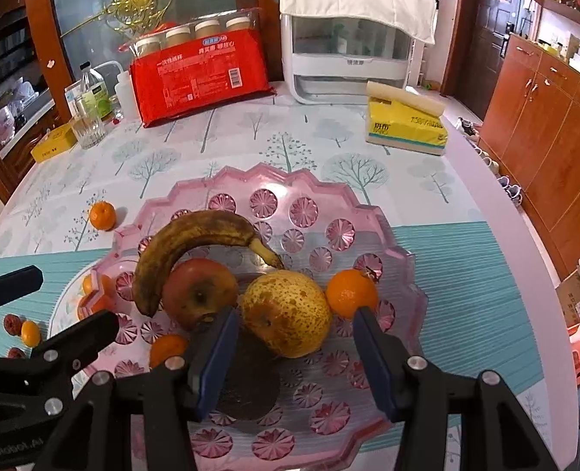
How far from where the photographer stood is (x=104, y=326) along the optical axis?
9.8 cm

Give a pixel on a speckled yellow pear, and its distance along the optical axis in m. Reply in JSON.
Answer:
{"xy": [289, 316], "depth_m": 0.172}

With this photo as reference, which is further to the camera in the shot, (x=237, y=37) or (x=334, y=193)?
(x=237, y=37)

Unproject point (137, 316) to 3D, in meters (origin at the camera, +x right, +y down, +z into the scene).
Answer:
(-0.137, 0.071, 0.200)

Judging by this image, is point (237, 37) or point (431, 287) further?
point (237, 37)

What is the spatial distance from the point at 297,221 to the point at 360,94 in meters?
0.384

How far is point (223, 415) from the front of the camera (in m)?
0.157

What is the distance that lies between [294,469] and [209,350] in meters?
0.100

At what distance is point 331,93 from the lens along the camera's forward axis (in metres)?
0.480

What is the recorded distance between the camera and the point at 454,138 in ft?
1.390

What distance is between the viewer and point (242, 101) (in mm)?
518

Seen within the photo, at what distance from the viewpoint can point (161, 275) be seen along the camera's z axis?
0.205 m

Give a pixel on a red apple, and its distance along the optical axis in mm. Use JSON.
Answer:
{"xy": [199, 291], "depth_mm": 190}

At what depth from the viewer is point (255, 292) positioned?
18.5 cm

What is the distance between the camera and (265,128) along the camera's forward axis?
1.431ft

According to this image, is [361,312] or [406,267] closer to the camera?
[361,312]

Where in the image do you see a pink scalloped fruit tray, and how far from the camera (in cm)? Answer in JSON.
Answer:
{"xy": [382, 224], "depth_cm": 20.9}

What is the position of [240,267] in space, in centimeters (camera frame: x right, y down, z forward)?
(-4.7, 3.1, 24.8)

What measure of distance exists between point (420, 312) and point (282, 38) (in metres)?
0.513

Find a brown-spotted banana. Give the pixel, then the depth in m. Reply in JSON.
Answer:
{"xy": [180, 233], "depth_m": 0.218}

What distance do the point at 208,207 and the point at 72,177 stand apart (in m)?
0.415
